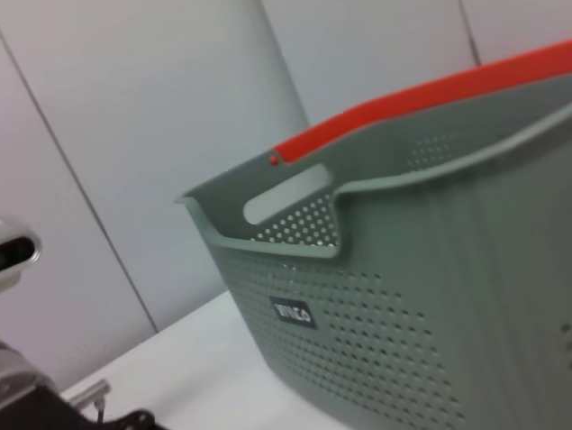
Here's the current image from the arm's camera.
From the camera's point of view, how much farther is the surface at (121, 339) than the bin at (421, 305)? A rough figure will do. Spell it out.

Twenty-two inches

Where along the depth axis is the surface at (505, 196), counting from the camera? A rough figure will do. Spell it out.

Nine inches

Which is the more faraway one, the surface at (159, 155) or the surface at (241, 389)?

The surface at (159, 155)

